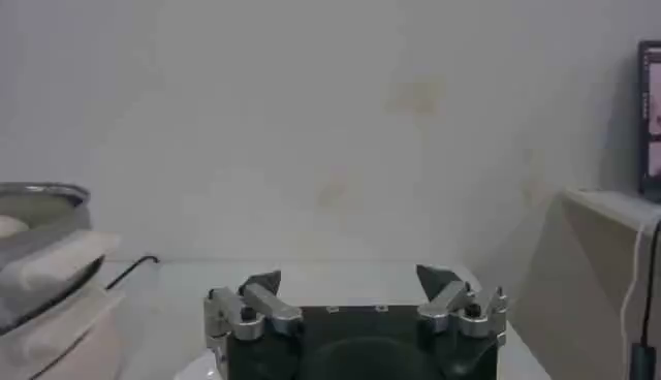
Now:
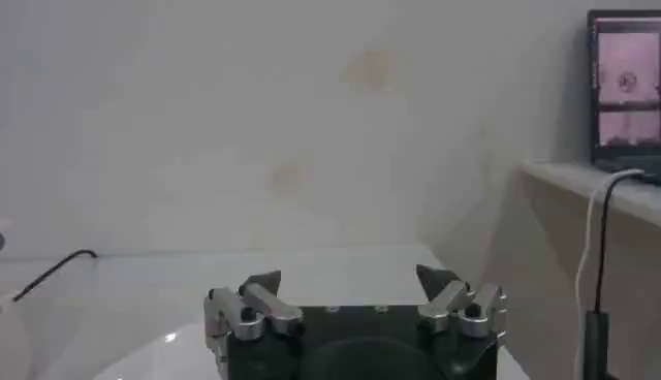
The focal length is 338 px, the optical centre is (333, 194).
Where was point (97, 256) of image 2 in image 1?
[159, 261]
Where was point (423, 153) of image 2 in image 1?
[466, 178]
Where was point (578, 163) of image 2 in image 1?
[626, 193]
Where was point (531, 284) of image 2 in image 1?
[571, 311]
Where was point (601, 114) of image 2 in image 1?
[651, 144]
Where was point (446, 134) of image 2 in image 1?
[489, 160]
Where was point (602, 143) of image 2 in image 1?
[651, 173]
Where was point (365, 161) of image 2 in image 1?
[408, 184]
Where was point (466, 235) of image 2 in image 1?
[505, 259]
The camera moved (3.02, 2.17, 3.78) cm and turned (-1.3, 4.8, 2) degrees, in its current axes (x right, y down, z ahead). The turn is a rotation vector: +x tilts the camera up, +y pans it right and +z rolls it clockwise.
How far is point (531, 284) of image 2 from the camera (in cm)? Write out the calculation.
Match in image 1: (571, 311)
Lens distortion: small
Corrected for the turn = (571, 311) rotated by (1.3, -4.8, -2) degrees = (533, 289)
Disparity in y = 289 - 284 = 5 px, too small to triangulate
Depth: about 71.0 cm
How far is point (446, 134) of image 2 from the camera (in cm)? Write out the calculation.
Match in image 1: (489, 160)
Lens distortion: small
Corrected for the turn = (489, 160) rotated by (1.3, -4.8, -2) degrees = (455, 149)
Disparity in y = 149 - 134 = 15 px
Pixels from centre = 149 - 194 = -45 px
Depth = (focal length * move down - pixels from centre * move ahead) / disparity = (338 * 2.17 - (-45) * 3.78) / 15 = (733.46 - (-170.1)) / 15 = 903.56 / 15 = 60.2 cm
